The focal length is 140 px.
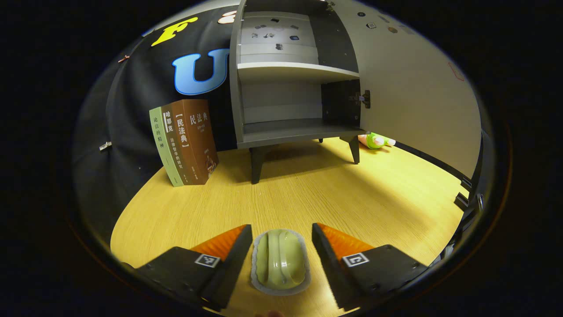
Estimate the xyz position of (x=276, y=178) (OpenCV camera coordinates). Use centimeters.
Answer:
(-1.1, 5.3, 36.5)

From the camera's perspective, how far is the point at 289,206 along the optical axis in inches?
10.62

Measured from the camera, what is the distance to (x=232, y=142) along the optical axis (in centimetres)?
65.5

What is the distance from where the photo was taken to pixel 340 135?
0.322m

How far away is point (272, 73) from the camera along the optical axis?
0.957ft

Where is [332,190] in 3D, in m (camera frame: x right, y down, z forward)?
(0.119, 0.077, 0.301)

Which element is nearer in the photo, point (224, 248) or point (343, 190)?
point (224, 248)

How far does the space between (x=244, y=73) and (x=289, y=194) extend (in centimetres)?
34.0

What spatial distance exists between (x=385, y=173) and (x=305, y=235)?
31.8 centimetres

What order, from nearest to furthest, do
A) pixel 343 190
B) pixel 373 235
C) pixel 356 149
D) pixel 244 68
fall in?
pixel 373 235 < pixel 244 68 < pixel 343 190 < pixel 356 149

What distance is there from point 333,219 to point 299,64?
1.218 ft

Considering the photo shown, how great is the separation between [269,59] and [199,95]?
14.30 inches

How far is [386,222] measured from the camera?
0.188 m

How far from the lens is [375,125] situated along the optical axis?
11.20 inches

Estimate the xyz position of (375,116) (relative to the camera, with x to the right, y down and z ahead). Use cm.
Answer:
(24.1, -12.9, 27.8)

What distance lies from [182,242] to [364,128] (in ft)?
1.704

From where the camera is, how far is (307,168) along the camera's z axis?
402 mm

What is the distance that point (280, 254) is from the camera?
0.134 meters

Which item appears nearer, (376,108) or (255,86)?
(376,108)

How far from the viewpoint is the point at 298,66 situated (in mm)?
241

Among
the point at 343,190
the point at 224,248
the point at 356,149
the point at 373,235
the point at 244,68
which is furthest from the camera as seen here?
the point at 356,149

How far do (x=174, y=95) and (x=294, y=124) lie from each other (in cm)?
59.1
